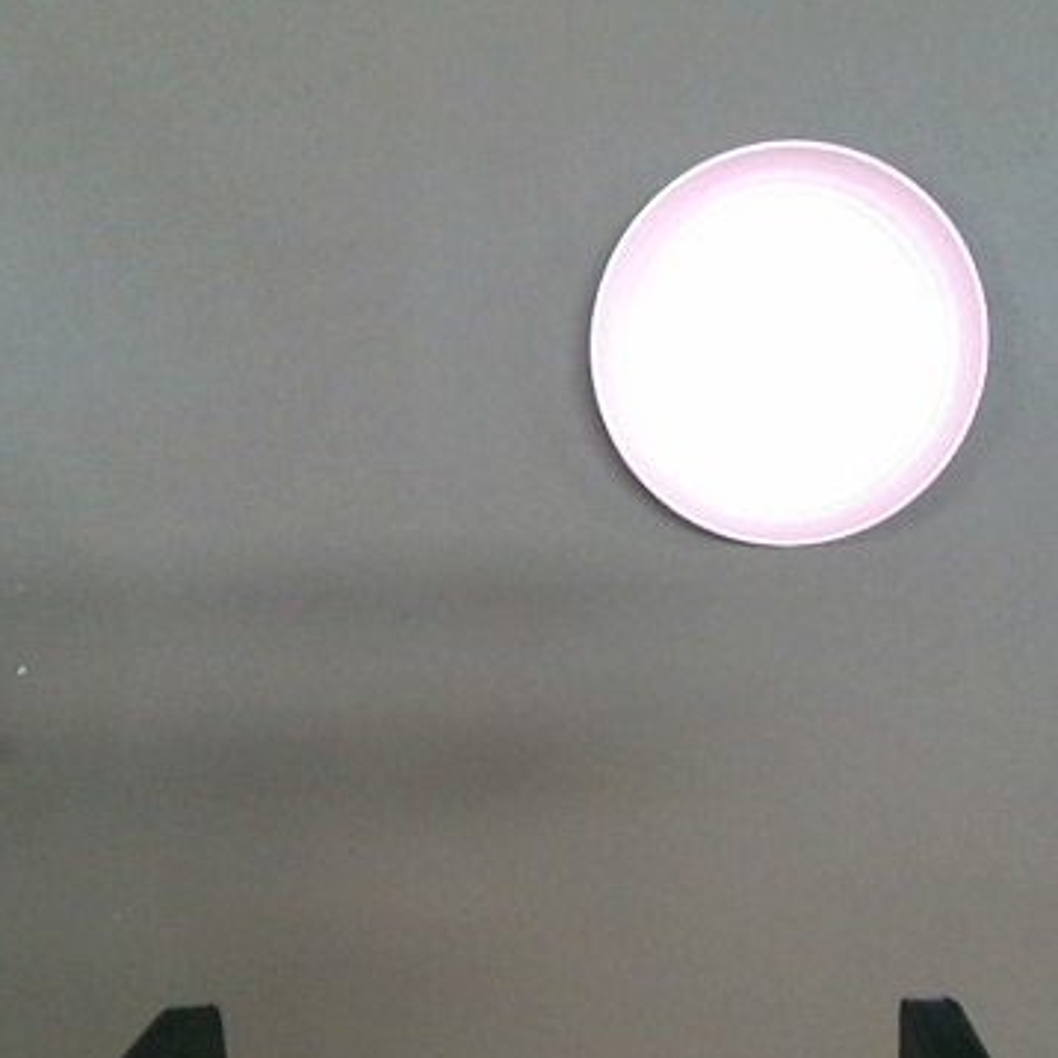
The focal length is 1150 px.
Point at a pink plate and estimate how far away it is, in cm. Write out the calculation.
Position in the image: (790, 344)
Endpoints: (644, 488), (933, 199)
Size in the image = sqrt((933 - 644)^2 + (488 - 199)^2) = 409 px
Real size: about 20.1 cm
Distance = focal length * real size / size in the image = 1150 * 20.1 / 409 = 56.5 cm
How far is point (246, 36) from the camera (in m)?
0.571
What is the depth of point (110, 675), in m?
0.626
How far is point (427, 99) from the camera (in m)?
0.573
